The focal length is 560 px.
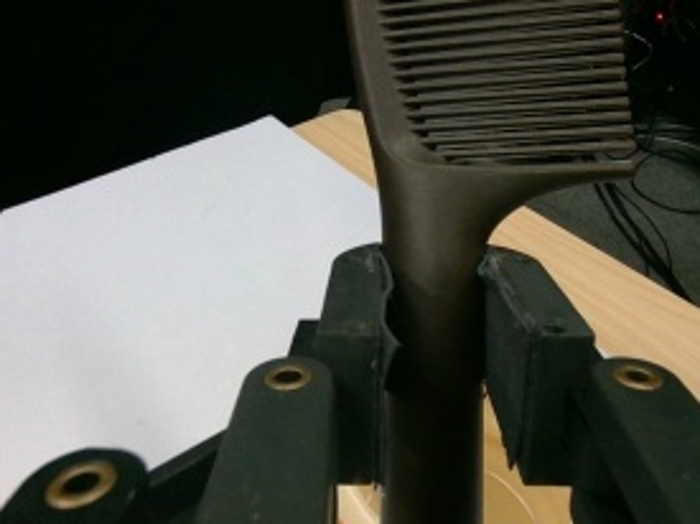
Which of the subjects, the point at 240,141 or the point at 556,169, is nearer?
the point at 556,169

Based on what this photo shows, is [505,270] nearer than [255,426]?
No

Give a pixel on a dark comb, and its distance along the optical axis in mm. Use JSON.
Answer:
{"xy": [446, 286], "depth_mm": 96}

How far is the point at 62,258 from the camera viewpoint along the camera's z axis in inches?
15.80

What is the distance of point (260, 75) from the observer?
75.2cm

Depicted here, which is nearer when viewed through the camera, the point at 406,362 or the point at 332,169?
the point at 406,362

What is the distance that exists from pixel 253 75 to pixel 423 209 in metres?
0.706

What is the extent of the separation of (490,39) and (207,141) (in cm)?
45.0

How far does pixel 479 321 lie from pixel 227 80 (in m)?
0.696

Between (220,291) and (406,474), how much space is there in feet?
0.946

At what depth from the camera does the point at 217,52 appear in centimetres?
69.4

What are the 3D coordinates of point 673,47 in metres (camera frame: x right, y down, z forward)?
(0.983, -0.655, 1.608)

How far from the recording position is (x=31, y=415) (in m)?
0.308

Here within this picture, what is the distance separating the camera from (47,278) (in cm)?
38.6

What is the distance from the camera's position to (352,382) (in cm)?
7.6

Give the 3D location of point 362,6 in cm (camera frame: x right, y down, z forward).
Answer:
(0.2, -4.6, 10.0)

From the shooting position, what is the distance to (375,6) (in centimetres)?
9.8

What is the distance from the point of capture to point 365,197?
43.7 centimetres
